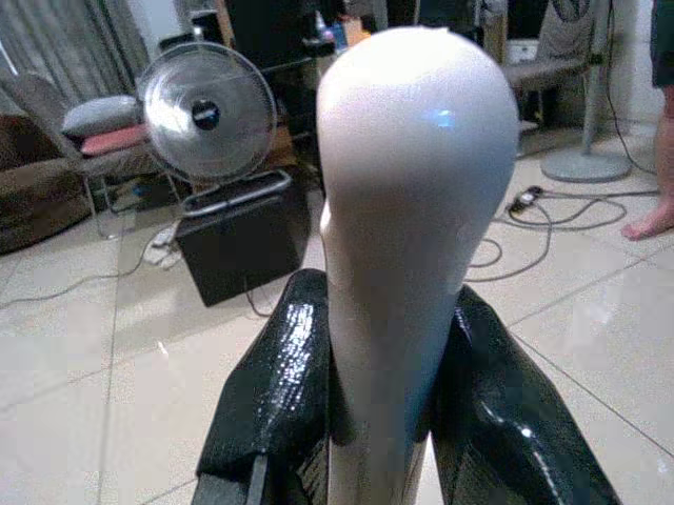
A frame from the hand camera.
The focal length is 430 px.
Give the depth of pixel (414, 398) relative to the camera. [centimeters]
about 7 cm
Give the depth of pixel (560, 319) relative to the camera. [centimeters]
about 109 cm
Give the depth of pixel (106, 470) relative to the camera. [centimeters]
about 96 cm
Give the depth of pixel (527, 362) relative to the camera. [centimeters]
about 8 cm
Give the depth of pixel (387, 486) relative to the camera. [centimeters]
about 9 cm
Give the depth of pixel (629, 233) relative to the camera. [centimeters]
about 134 cm
